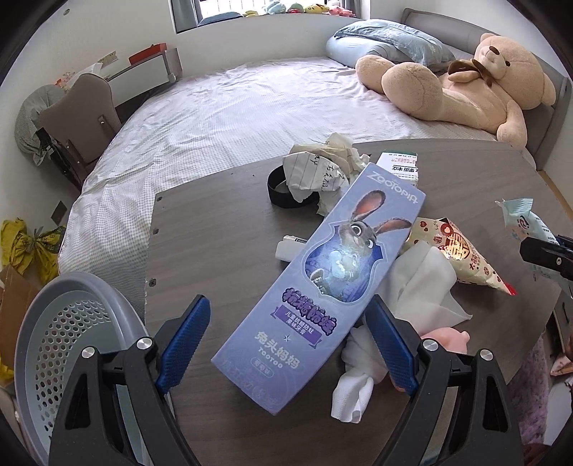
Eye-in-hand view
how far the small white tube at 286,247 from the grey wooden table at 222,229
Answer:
67 mm
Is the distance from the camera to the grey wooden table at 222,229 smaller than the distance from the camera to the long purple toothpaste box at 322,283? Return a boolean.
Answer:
false
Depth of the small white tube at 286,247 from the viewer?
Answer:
151 mm
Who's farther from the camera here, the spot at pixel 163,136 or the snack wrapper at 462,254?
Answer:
the spot at pixel 163,136
